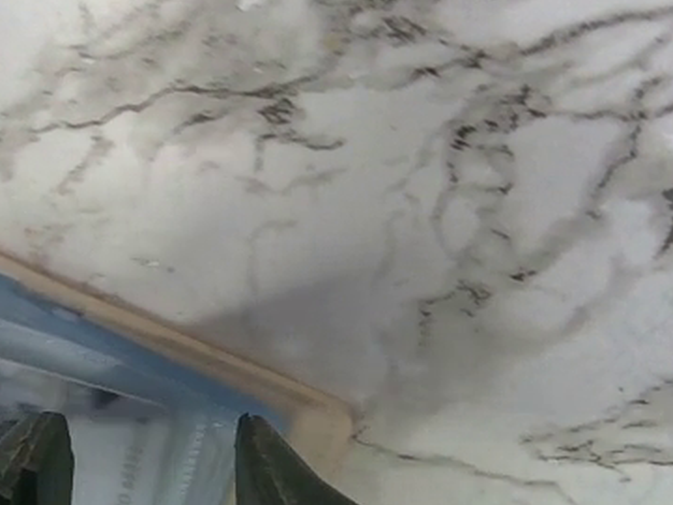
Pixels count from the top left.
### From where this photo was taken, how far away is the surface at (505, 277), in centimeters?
Roughly 14.5cm from the viewpoint.

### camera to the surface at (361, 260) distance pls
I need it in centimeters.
The camera is 14.8cm from the surface at (361, 260).

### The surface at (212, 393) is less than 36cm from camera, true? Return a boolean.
True

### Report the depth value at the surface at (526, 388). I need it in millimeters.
About 153mm.

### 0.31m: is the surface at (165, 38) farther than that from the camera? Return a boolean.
False

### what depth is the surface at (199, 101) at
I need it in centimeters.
14.1cm from the camera.

